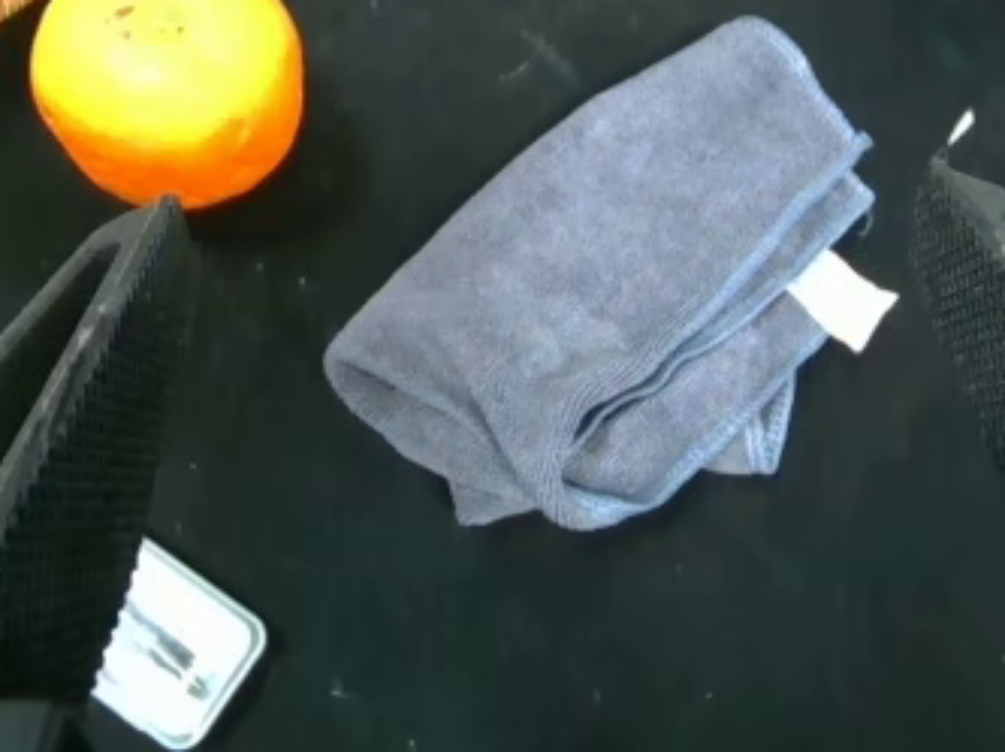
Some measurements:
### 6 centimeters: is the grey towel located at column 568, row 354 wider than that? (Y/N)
Y

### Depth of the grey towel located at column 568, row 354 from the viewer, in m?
0.268 meters

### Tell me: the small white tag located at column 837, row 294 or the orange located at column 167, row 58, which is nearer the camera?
The orange

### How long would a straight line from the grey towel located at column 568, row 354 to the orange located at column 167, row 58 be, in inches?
5.1 inches

